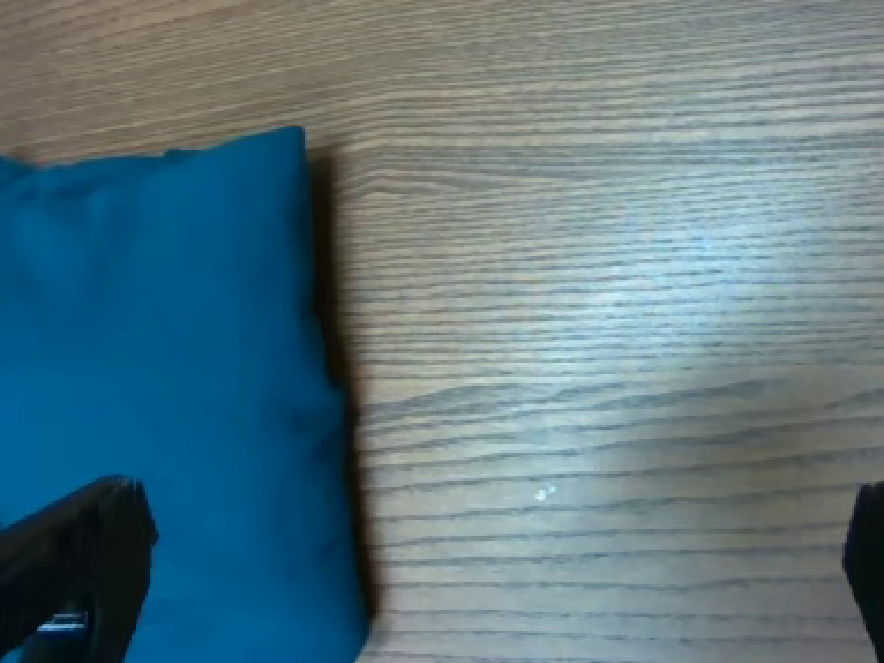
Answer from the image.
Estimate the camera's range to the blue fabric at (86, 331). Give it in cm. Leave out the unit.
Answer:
29
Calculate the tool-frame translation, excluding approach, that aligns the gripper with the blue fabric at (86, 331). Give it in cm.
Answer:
left 16 and down 8
